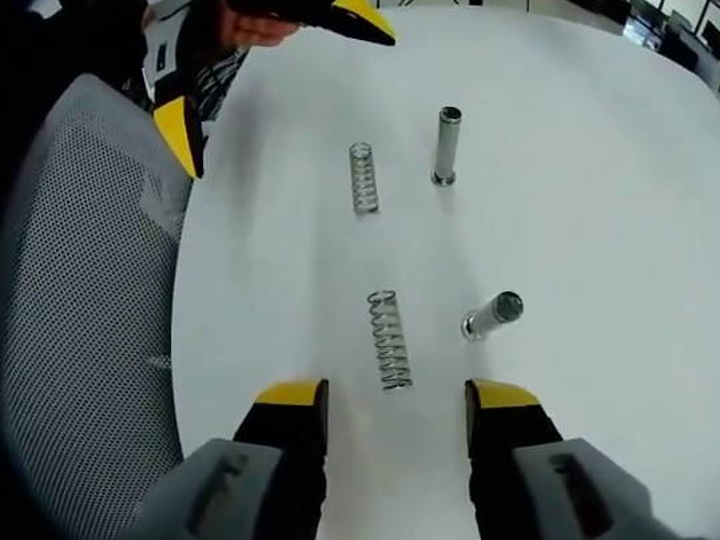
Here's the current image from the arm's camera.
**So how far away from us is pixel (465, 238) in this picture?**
Around 167mm

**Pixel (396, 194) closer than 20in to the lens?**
Yes

